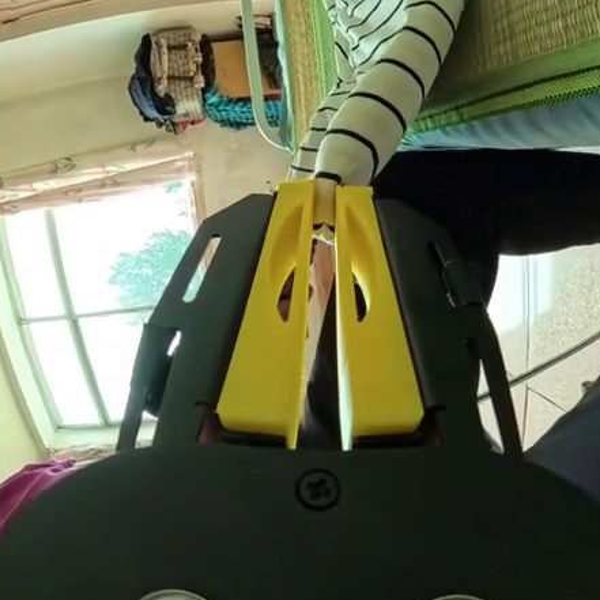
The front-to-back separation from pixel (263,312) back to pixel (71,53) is 1.96 metres.
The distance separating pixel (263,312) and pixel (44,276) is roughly 4.34 metres.
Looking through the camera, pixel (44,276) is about 3.50 metres away.
